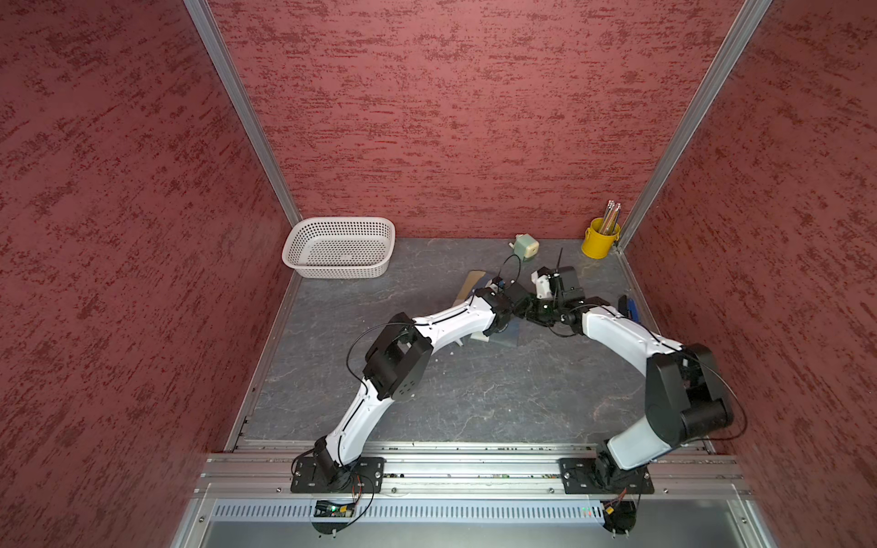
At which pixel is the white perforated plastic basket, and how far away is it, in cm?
(356, 245), 121.1 cm
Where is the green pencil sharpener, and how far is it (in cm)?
(525, 247), 112.6 cm
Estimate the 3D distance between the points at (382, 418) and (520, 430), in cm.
34.9
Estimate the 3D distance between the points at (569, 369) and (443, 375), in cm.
35.4
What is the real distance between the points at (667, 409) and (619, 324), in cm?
15.9
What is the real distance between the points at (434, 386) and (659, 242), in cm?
83.6
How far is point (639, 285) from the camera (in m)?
1.168
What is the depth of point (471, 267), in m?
1.158
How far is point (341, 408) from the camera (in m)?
0.850
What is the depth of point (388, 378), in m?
0.557
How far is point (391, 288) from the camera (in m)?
1.096
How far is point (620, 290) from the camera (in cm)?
110.6
